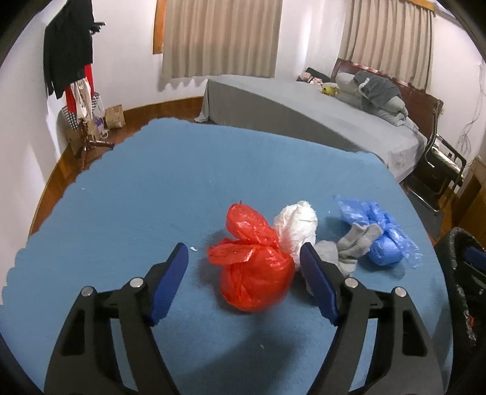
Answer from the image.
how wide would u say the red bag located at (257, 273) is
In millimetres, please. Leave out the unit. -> 47
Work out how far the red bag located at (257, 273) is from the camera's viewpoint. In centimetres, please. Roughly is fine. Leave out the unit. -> 12
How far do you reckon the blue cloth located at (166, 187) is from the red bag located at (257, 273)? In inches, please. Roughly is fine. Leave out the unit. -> 7
